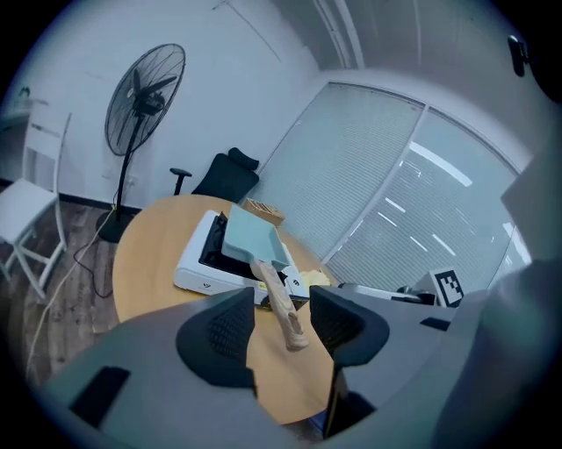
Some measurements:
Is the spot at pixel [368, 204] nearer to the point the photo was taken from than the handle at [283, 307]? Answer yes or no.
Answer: No
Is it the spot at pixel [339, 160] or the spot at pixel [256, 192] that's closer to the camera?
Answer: The spot at pixel [339, 160]
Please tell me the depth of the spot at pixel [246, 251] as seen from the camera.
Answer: 0.239 meters
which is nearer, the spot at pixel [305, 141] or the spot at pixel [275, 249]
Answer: The spot at pixel [275, 249]
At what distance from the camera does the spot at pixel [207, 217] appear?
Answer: 0.349 meters
